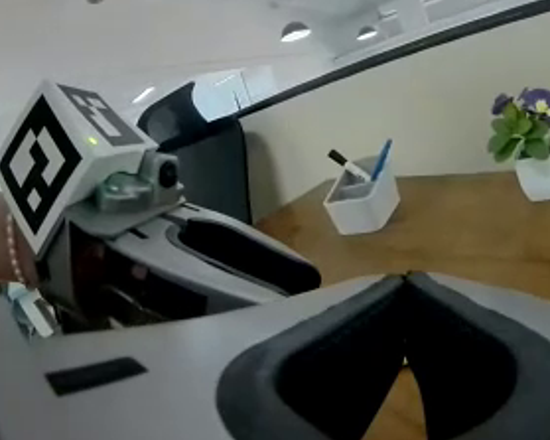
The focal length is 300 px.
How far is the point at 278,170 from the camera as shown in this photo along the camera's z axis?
98.0 cm

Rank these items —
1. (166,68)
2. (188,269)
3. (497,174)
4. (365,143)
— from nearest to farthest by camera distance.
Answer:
1. (188,269)
2. (497,174)
3. (365,143)
4. (166,68)

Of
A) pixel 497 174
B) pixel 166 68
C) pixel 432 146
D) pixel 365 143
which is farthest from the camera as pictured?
pixel 166 68

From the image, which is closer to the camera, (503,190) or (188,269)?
(188,269)

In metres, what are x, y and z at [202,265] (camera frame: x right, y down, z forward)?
(-0.038, 0.023, 0.170)

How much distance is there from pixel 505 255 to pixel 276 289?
246mm

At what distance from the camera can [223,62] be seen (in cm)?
496.5

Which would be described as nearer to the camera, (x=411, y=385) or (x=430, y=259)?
(x=411, y=385)

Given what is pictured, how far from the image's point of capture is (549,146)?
23.1 centimetres

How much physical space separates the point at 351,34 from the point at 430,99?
5.906 metres

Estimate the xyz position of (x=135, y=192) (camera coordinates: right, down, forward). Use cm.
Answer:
(-8.2, -1.3, 18.7)

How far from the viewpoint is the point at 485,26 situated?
41.4 cm

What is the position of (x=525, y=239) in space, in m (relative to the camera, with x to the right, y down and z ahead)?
(0.261, 0.040, 0.256)

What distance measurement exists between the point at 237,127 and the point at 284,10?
5.468 metres

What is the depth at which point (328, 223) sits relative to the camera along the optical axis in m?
0.581

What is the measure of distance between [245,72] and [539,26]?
18.346 feet

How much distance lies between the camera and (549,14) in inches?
12.18

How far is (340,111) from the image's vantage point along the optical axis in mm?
734

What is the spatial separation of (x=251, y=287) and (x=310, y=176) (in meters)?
0.760

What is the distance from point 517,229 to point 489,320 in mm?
303

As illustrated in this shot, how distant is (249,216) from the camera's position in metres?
0.924

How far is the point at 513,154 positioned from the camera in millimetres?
269

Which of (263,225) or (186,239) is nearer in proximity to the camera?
(186,239)
